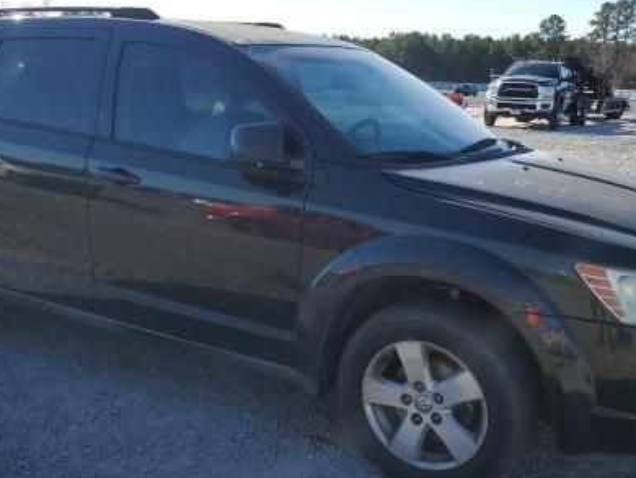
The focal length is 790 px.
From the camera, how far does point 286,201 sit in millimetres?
3357

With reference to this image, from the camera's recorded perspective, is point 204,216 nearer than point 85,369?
Yes

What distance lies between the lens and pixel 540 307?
2.86 metres

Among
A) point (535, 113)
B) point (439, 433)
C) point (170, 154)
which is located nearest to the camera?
point (439, 433)

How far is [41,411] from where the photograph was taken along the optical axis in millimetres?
3796

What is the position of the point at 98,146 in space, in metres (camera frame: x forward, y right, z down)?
(3.90, -1.08, -0.46)

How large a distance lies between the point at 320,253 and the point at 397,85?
140 cm

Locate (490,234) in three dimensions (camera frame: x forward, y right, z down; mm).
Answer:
(2976, 645, -17)

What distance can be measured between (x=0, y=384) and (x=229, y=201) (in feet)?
5.55

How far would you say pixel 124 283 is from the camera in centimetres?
386

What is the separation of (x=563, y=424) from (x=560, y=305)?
1.50 ft

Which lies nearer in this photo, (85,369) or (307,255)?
(307,255)

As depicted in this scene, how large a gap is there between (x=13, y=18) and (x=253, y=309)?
7.77 ft

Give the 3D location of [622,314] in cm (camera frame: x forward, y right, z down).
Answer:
(280, 108, 27)

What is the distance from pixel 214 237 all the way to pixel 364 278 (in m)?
0.76

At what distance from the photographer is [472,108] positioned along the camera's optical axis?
36.0 metres

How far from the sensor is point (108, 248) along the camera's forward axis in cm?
387

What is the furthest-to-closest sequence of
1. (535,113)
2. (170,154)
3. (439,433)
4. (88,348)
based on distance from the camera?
(535,113) → (88,348) → (170,154) → (439,433)

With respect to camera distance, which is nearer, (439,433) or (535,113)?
(439,433)

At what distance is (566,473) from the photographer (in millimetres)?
3375

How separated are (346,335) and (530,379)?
81cm

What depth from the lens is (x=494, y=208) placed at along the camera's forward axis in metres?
3.06

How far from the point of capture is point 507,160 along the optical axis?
3894 mm
